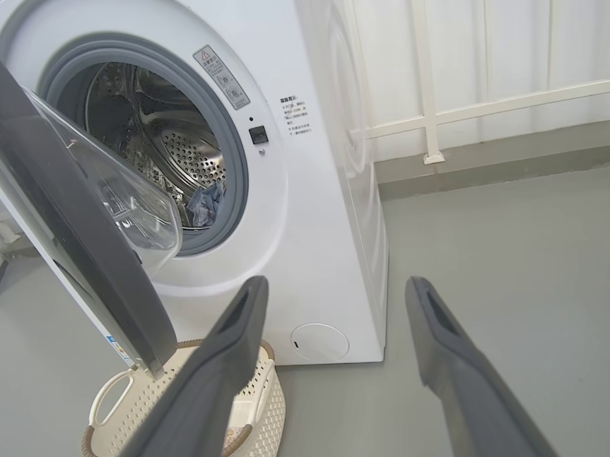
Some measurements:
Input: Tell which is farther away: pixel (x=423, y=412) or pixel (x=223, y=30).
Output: pixel (x=423, y=412)
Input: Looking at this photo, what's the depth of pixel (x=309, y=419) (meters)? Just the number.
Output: 0.572
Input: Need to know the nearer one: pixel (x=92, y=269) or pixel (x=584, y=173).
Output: pixel (x=92, y=269)
